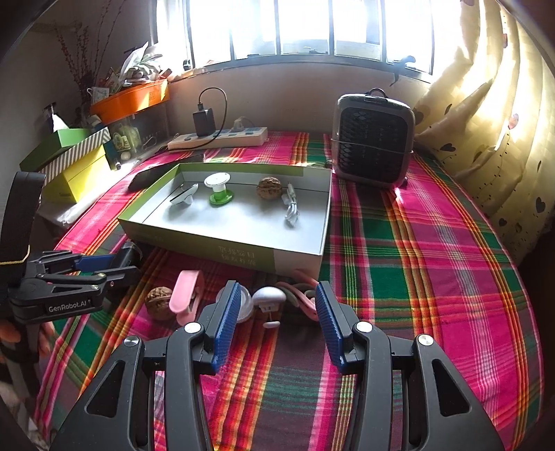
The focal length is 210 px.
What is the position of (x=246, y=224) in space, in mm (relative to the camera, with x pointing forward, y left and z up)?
(244, 33, 9)

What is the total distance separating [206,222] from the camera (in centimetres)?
25.2

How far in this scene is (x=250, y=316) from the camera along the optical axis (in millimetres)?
162

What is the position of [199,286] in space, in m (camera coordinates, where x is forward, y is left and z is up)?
(0.177, 0.067, -0.048)

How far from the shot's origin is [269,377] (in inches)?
4.91

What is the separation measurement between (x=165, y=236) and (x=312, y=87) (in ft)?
1.669

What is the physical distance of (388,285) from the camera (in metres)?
0.173

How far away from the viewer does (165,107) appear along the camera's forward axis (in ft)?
1.811

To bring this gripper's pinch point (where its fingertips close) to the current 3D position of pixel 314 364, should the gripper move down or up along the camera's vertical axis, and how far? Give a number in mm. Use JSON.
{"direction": "down", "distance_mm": 57}

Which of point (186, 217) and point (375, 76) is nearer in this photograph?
point (186, 217)

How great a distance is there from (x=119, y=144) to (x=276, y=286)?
2.271 feet

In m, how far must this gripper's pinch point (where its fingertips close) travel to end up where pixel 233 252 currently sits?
0.070

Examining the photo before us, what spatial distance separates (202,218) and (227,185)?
78 millimetres

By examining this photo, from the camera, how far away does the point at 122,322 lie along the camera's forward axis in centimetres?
15.2

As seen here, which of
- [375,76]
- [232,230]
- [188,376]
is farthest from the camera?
[375,76]

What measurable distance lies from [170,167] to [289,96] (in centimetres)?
36.2

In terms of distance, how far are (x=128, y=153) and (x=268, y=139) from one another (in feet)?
1.449

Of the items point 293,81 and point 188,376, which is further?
point 293,81

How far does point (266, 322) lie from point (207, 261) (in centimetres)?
9.0

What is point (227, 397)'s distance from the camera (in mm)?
112

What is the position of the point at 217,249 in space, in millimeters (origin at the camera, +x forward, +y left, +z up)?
(189, 53, -15)

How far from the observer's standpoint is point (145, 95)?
0.429m

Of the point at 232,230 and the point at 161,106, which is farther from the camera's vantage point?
the point at 161,106

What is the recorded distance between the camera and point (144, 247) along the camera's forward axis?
8.88 inches

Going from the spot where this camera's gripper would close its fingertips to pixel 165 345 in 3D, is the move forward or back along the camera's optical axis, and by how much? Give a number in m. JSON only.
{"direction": "back", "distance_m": 0.061}

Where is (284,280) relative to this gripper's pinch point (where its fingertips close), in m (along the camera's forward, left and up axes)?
(0.057, -0.007, -0.006)

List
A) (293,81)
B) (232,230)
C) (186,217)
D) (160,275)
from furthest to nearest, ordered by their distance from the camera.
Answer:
(293,81)
(186,217)
(232,230)
(160,275)
